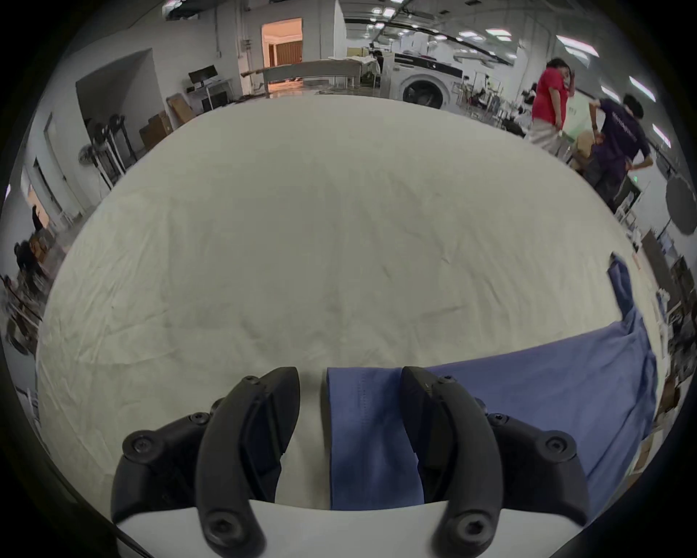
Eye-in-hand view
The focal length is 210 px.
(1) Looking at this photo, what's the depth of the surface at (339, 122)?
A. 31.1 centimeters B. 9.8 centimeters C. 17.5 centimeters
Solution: A
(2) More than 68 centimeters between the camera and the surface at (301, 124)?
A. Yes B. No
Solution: B
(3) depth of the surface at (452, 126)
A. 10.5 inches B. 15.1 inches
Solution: B
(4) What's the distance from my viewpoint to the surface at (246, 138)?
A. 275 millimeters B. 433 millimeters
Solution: A
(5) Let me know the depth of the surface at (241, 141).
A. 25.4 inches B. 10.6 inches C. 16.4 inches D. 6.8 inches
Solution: B
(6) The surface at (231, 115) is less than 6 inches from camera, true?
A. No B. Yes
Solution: A
